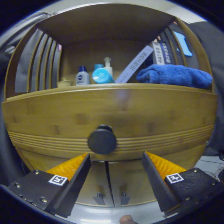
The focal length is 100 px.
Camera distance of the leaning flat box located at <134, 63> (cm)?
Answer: 32.2 centimeters
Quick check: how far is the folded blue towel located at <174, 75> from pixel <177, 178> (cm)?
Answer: 18.7 centimeters
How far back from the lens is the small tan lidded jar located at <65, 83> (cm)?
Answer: 40.3 centimeters
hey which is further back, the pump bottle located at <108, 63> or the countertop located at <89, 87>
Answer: the pump bottle
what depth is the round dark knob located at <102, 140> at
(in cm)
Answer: 12.0 centimeters
